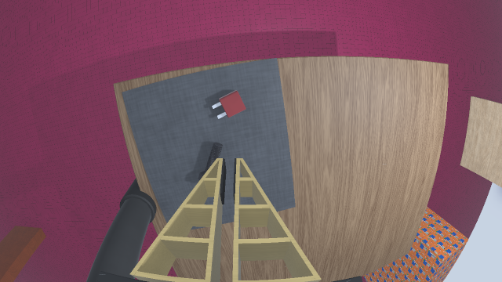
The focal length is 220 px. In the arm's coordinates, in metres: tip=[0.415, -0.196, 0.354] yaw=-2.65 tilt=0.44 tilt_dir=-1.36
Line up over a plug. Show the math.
Plug: pixel (230, 104)
Going straight down, the gripper lands at: (221, 103)
Error right in the picture ≈ 0.018 m
Error up in the picture ≈ -0.004 m
Picture right, in the arm's axes = (cos(yaw), sin(yaw)) = (cos(-2.65), sin(-2.65)) = (-0.882, -0.472)
Picture up, in the arm's axes = (-sin(yaw), cos(yaw)) = (0.472, -0.882)
Move = error right × picture right + error up × picture up = 0.018 × (-0.882, -0.472) + (-0.004) × (0.472, -0.882) = (-0.018, -0.005) m
Goal = tip + move = (0.415, -0.196) + (-0.018, -0.005) = (0.397, -0.201) m
Distance to move = √((-0.018)² + (-0.005)²) = 0.019 m
Lined up before moving (within 0.02 m)? 0.019 < 0.02, so yes
